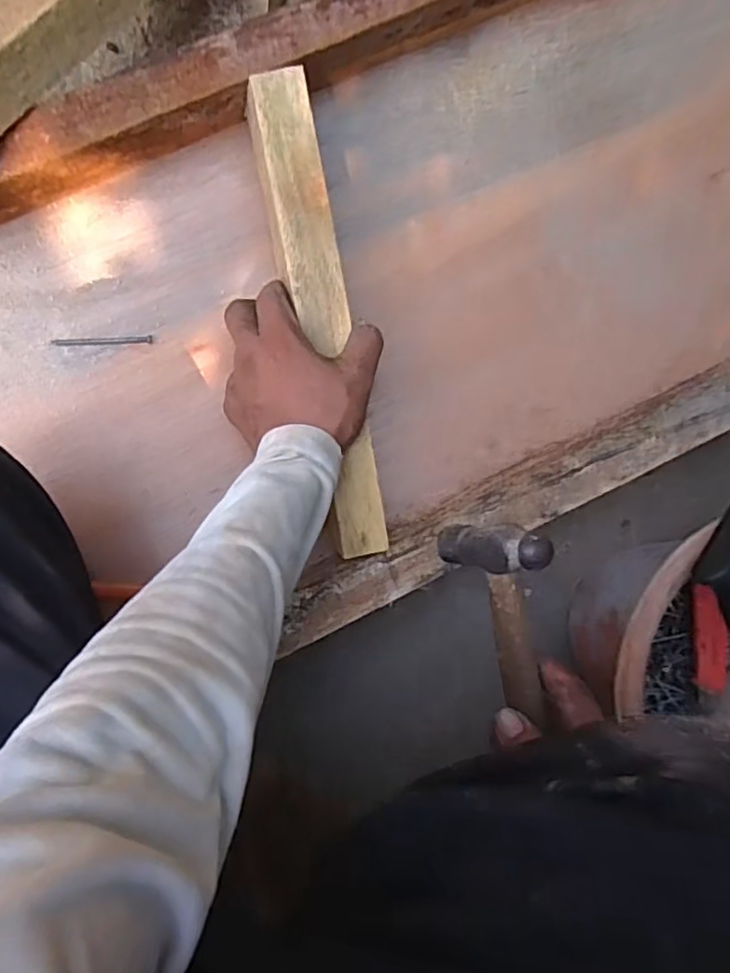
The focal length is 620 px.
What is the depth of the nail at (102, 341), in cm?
47.3
